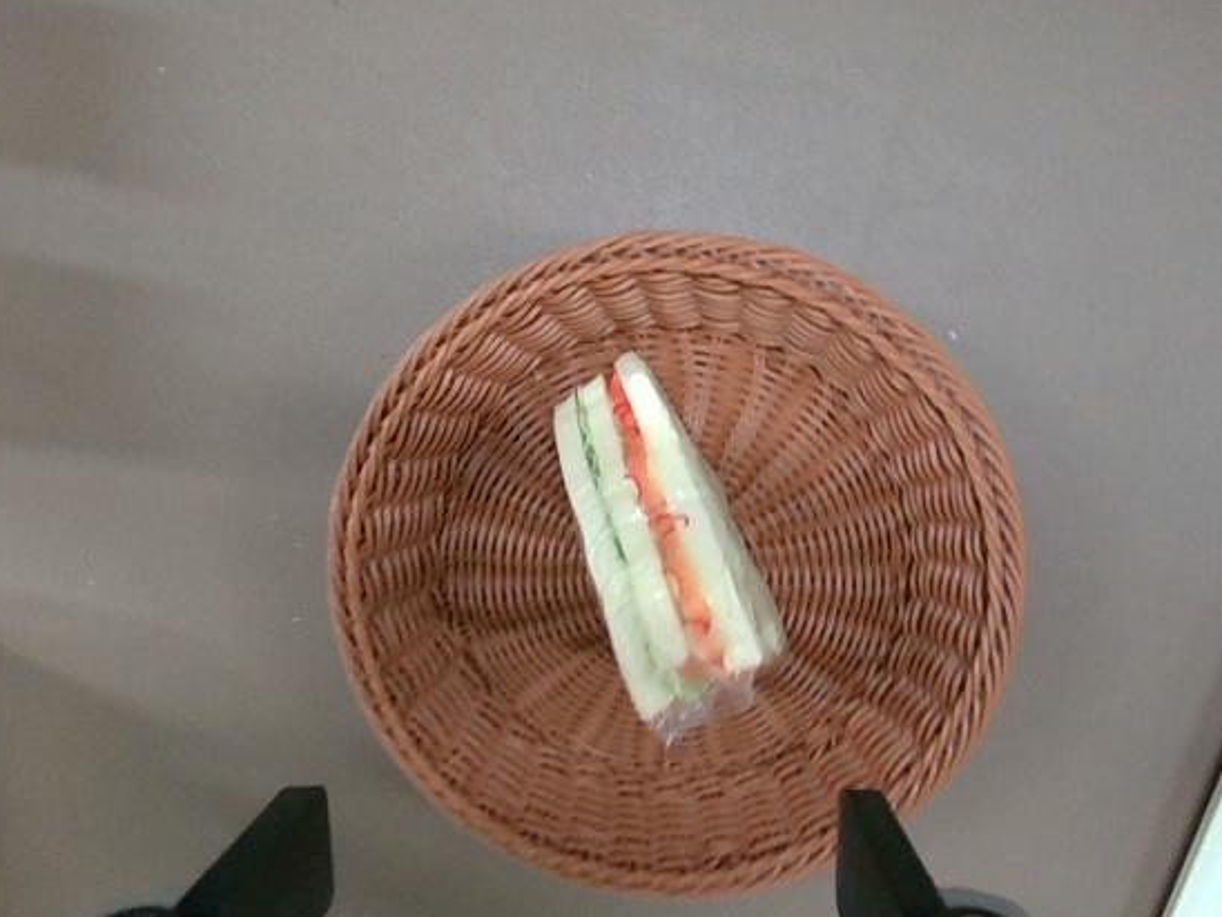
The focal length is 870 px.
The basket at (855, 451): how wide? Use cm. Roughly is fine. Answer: approx. 29 cm
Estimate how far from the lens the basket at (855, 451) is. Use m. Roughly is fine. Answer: approx. 0.39 m
